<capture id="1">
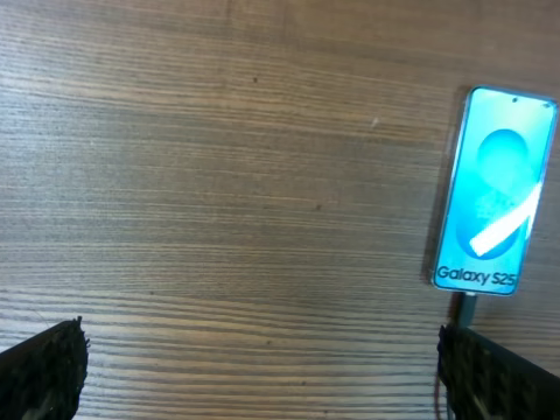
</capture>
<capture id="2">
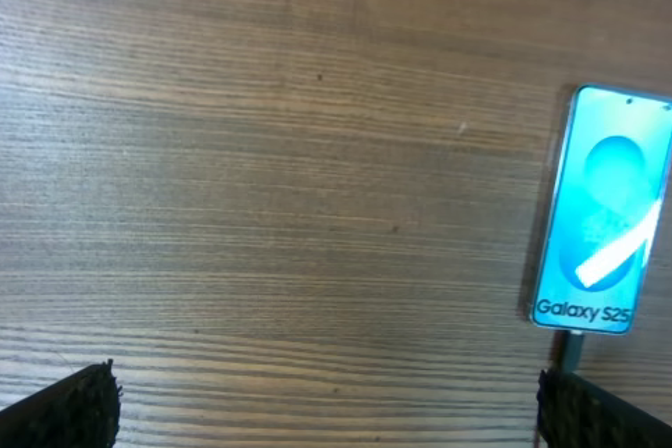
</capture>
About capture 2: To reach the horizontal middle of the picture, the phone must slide left.
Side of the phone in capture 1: right.
